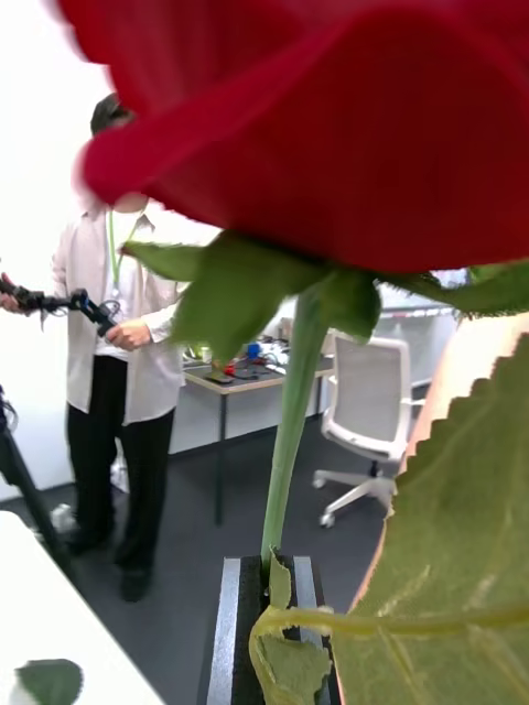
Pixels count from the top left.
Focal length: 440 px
So how far away from us is the point at (140, 423) in this picture in meters? Use a full sentence.
From where the picture was taken, the point at (140, 423) is about 1.61 metres away.
please estimate depth for the point at (402, 354)
(in meters) Use a full sentence.
The z-distance from the camera to the point at (402, 354) is 2.01 metres.
Who is nearer to the camera, the point at (73, 325) or the point at (308, 459)? Use a full sentence.
From the camera's viewpoint, the closer of the point at (73, 325) and the point at (308, 459) is the point at (73, 325).
Along the viewing direction, how far away is the point at (58, 215) in meters? Use a full sentence.
In camera coordinates, the point at (58, 215) has a depth of 2.19 metres.
Is the gap between the camera and the point at (57, 187) smaller than 3 metres? Write 1 for yes and 0 for no.
1
Depth to the point at (385, 342), please. (in meters) Use a full sentence.
The distance from the camera to the point at (385, 342) comes out to 2.05 metres.
Find the real distance, not the image one, between the point at (58, 215) and the point at (140, 423). (in meters) Use a full sentence.
The Euclidean distance from the point at (58, 215) to the point at (140, 423) measures 1.27 metres.
